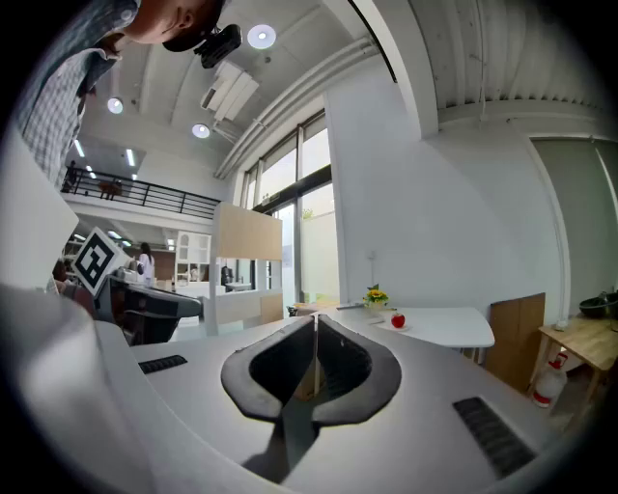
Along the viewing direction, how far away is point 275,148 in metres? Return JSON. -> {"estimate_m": 3.50}
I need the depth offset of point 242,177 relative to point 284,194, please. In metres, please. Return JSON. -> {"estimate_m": 1.64}
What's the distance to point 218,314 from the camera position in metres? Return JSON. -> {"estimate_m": 1.37}
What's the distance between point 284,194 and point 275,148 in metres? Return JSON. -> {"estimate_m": 1.91}
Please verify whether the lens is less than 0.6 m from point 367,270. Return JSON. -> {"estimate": false}
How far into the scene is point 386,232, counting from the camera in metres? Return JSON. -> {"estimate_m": 1.30}
